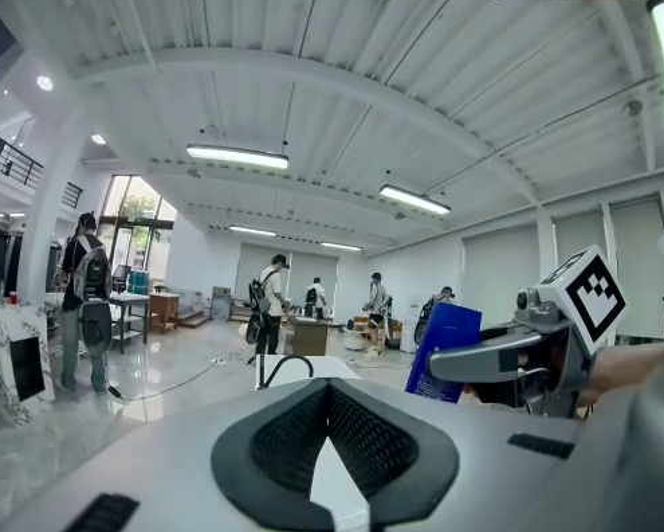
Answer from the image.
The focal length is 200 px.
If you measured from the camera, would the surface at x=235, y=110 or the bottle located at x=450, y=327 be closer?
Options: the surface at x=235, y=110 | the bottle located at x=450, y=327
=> the bottle located at x=450, y=327
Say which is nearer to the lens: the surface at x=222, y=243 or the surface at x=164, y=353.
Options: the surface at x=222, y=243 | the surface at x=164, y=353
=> the surface at x=164, y=353
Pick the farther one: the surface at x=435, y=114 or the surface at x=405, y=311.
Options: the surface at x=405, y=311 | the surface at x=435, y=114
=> the surface at x=405, y=311
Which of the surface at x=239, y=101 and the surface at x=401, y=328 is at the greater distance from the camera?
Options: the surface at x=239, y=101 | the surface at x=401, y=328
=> the surface at x=401, y=328
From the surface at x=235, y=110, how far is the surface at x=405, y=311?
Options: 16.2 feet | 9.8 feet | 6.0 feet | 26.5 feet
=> 16.2 feet
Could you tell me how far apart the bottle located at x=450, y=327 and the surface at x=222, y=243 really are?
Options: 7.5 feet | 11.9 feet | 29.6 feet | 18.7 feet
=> 18.7 feet
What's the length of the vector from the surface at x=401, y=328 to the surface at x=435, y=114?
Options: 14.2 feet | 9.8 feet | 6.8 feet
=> 14.2 feet
